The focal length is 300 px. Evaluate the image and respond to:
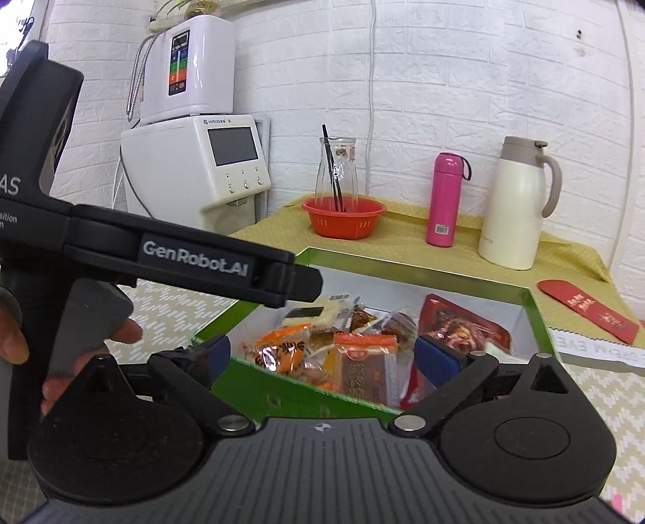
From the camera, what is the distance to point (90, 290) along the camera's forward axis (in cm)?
9.6

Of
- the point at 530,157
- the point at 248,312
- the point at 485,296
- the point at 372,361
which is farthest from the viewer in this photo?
the point at 530,157

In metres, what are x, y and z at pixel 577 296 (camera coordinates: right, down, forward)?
(0.446, 0.061, 0.388)

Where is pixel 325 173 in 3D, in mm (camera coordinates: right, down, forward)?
(4, -185, 610)

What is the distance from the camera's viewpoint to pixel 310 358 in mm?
232

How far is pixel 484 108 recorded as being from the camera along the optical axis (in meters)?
0.526

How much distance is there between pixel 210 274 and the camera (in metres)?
0.093

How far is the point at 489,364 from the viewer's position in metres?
0.080

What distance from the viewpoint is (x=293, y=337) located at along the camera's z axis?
25.4 cm

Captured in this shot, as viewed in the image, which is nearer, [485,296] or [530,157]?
[485,296]

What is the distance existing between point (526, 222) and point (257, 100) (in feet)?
2.444

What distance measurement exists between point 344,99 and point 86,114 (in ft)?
2.660

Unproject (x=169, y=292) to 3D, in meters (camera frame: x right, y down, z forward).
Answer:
(-0.223, 0.043, 0.391)

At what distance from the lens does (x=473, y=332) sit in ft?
0.813

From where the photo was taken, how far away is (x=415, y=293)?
0.336 meters

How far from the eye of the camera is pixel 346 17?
56.7 cm

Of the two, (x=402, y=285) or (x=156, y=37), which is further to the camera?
(x=156, y=37)

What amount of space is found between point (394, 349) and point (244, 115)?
2.361ft

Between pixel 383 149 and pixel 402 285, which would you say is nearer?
pixel 402 285

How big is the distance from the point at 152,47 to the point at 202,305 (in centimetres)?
76.7

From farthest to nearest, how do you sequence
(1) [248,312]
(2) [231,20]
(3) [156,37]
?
1. (2) [231,20]
2. (3) [156,37]
3. (1) [248,312]

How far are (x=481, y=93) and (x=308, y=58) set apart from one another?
0.438 metres

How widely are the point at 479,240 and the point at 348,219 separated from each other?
0.283m
